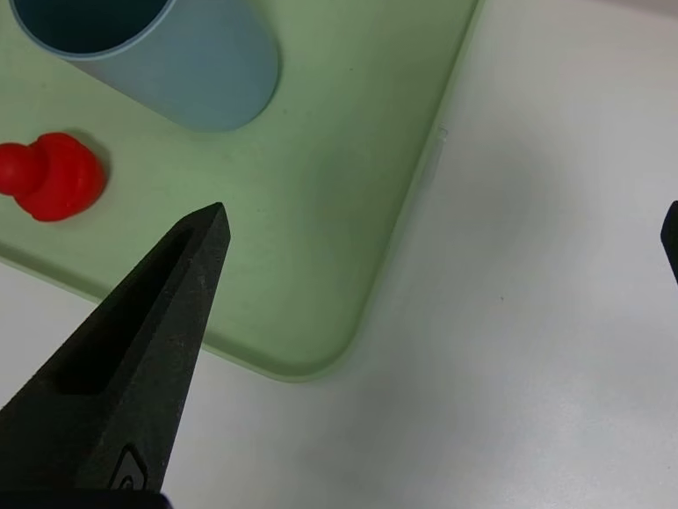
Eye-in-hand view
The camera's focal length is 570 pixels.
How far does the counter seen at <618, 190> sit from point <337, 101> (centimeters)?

14.4 centimetres

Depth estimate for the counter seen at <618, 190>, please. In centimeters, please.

25.5 centimetres

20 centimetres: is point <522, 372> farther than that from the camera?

yes

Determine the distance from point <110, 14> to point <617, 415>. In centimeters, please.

28.7 centimetres

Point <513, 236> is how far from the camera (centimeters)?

26.5 centimetres

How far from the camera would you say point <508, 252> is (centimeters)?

26.4 centimetres

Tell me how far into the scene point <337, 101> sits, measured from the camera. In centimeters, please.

29.1 centimetres

